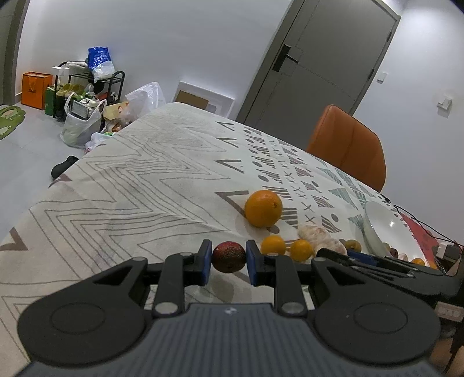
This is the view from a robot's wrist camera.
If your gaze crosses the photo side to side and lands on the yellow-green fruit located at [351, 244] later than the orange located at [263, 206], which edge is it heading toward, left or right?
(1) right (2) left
(1) right
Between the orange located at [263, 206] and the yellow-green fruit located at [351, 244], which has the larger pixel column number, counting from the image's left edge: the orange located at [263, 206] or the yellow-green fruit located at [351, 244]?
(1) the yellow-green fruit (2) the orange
(1) the yellow-green fruit
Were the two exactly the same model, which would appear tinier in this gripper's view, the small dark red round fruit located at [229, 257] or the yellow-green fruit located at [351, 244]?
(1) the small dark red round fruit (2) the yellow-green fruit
(2) the yellow-green fruit
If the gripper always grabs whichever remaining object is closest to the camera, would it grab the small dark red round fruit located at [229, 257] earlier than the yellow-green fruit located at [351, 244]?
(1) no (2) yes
(2) yes
